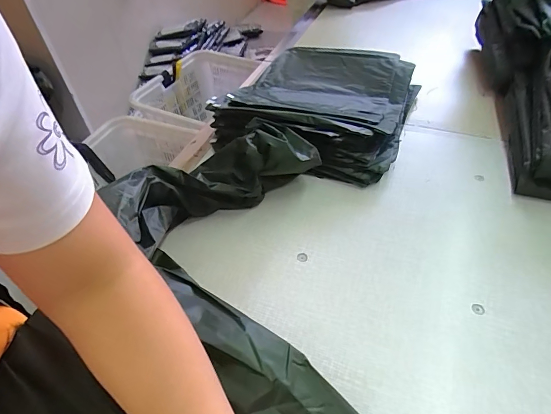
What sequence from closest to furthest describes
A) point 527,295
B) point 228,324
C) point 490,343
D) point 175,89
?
point 228,324 < point 490,343 < point 527,295 < point 175,89

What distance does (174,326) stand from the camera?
10.89 inches

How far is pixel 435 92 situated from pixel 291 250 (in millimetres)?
520

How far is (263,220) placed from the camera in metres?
0.538

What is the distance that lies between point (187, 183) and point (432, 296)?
0.354 metres

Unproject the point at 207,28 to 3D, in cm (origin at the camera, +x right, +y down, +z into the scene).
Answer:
(-41.2, -107.9, 216.1)

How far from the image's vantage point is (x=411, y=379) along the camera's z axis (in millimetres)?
375

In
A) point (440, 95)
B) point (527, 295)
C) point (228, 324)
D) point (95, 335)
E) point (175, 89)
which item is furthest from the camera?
point (175, 89)

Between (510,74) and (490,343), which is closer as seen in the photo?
(490,343)

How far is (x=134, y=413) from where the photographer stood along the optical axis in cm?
25.7

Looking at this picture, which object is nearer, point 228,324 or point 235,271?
point 228,324

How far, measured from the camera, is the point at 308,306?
436 millimetres

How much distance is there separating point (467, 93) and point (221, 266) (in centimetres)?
65.2

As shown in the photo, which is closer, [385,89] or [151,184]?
[151,184]

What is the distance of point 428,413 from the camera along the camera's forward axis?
13.91 inches

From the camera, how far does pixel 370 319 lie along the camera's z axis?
422mm

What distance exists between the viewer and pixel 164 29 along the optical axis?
79.89 inches

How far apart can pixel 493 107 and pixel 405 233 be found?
38.4cm

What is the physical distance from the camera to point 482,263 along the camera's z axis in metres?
0.473

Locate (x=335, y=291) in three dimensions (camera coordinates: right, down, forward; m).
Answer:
(0.075, 0.106, 0.447)

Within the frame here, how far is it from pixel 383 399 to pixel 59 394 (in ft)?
1.103

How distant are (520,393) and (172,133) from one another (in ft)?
4.508

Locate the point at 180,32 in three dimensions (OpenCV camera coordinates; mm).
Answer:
(-542, -996, 2034)
